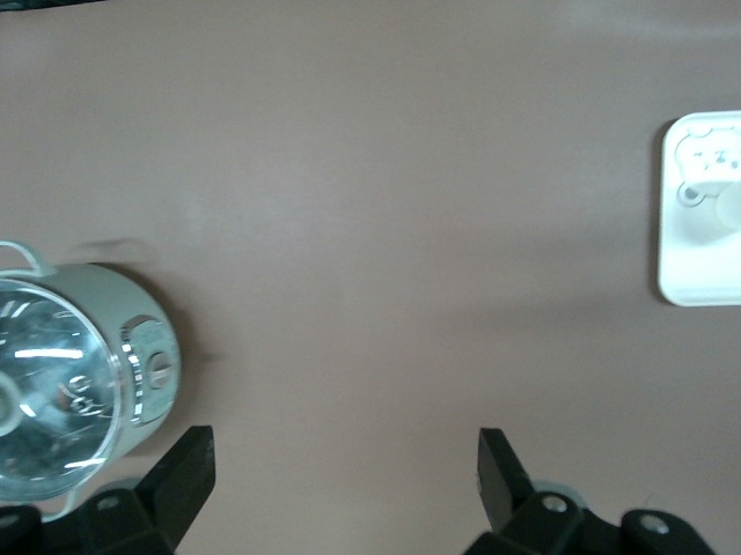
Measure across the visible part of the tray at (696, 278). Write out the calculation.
Actual size ~ 22.4 cm
Edges: (698, 112), (698, 305)
Size in the image = 305 - 112 = 193 px
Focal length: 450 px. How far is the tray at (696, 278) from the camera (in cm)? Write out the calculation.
Depth = focal length * actual size / size in the image = 450 * 22.4 / 193 = 52.2 cm
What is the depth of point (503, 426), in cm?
57.1
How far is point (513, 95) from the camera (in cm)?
52.5
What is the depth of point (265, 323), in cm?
57.6
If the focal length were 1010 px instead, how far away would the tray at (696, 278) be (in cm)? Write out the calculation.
Depth = focal length * actual size / size in the image = 1010 * 22.4 / 193 = 117.2 cm
